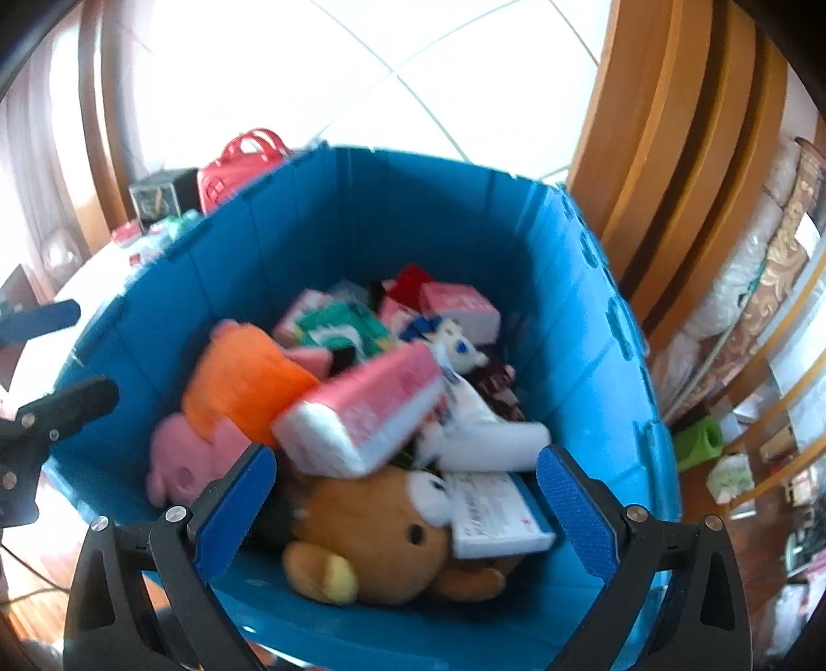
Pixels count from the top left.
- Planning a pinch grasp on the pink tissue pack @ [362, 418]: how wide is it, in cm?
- 6.3cm
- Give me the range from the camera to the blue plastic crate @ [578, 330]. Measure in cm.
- 26.7cm
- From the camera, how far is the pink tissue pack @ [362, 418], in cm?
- 18.8cm
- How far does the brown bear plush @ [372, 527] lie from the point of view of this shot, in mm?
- 174mm
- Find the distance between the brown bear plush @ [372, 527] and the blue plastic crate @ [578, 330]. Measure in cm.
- 24.1cm
